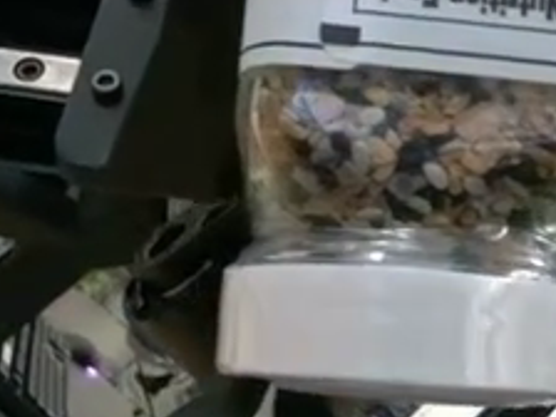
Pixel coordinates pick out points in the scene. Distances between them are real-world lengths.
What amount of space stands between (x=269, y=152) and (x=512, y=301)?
0.032 m

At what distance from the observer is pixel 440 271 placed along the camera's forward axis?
0.086 m

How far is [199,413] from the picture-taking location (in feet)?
0.294

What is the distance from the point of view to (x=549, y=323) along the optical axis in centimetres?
8.6

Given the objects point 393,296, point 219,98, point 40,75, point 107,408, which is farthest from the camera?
point 107,408

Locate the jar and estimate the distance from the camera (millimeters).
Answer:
[413, 80], 88 millimeters

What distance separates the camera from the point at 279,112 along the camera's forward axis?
89mm

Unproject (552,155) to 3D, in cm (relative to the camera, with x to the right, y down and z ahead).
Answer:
(3.1, -0.6, 8.8)

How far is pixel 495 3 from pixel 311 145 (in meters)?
0.026

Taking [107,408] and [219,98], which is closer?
[219,98]

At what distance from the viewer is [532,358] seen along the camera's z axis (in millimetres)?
85

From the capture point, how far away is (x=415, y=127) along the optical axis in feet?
0.289

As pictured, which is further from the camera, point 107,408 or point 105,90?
point 107,408

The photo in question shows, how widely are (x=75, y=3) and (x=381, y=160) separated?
10.7 cm

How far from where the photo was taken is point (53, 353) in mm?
1326

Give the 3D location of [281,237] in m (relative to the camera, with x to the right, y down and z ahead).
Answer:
(0.001, 0.003, 0.095)

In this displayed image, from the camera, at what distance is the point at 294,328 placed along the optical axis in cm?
9.0
